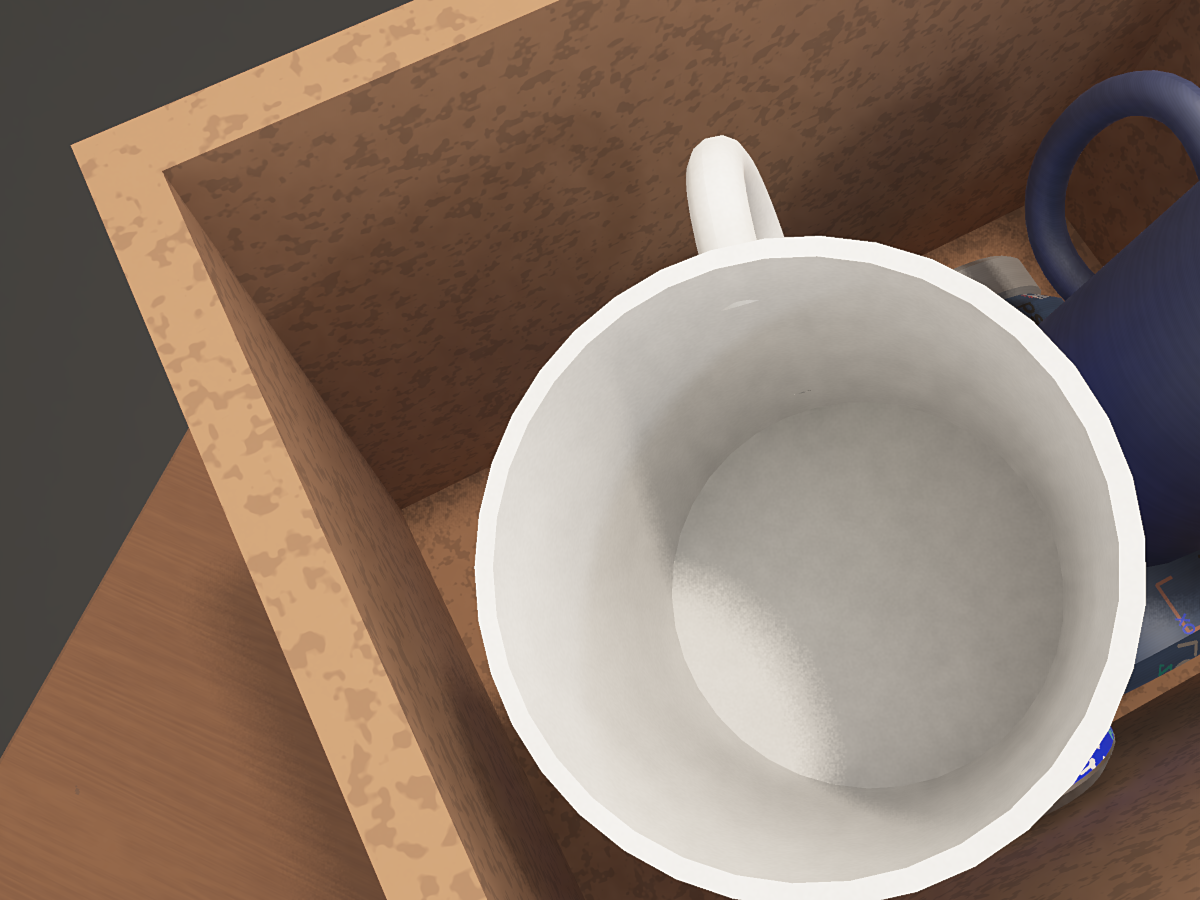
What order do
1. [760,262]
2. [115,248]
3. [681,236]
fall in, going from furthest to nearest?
[681,236]
[115,248]
[760,262]

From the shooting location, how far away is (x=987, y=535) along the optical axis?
0.240m

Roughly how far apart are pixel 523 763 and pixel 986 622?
180 mm

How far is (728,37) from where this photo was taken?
0.232 metres

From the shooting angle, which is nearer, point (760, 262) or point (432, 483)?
point (760, 262)

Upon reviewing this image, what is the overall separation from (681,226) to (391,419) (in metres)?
0.100

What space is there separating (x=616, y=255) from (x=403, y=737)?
17.1 centimetres

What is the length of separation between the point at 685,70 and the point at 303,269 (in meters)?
0.091

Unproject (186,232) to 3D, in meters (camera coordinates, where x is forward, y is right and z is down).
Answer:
(0.183, -0.069, -0.036)

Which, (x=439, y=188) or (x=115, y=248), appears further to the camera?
(x=439, y=188)

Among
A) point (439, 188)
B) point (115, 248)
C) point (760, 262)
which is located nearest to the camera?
point (760, 262)

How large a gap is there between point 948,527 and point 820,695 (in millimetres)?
47

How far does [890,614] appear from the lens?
244 millimetres

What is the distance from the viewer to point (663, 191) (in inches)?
10.94

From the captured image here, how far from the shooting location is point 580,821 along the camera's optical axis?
359mm

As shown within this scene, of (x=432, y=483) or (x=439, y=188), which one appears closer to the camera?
(x=439, y=188)

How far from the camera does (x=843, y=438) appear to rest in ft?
0.832

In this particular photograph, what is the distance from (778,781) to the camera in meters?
0.227

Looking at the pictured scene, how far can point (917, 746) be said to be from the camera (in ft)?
0.780

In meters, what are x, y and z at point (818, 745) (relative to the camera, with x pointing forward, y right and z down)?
(0.244, 0.048, 0.065)

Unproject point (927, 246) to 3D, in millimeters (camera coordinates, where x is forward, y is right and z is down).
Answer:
(415, 123, -76)

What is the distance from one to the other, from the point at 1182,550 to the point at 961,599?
0.078 m

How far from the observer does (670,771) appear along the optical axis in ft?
0.626
